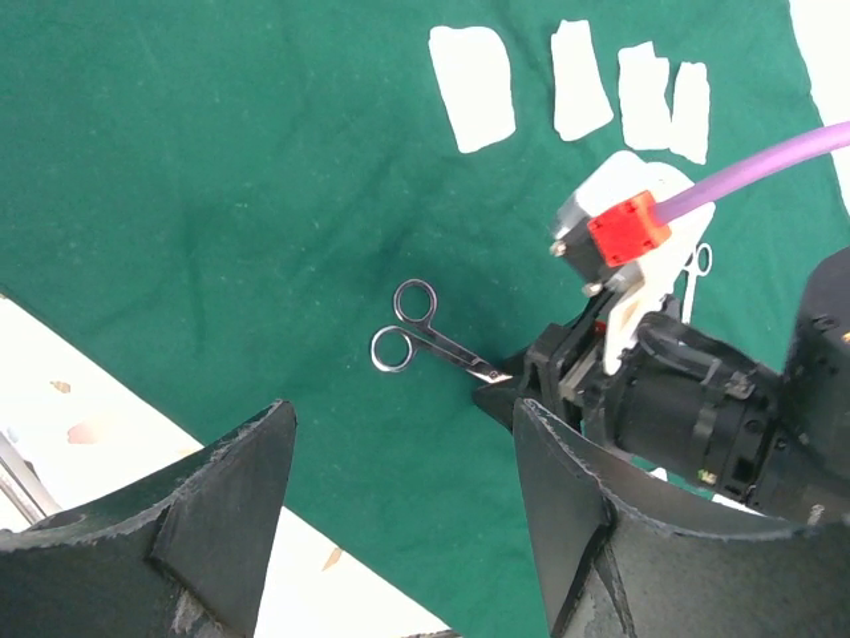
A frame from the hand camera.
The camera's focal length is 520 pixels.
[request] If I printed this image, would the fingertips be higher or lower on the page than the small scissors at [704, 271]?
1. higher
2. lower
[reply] 2
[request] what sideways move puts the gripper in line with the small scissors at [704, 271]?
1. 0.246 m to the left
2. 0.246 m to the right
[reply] 2
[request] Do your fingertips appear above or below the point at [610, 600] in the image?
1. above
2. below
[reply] 1
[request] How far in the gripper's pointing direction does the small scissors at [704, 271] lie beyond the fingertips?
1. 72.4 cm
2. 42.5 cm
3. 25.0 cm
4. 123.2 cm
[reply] 3
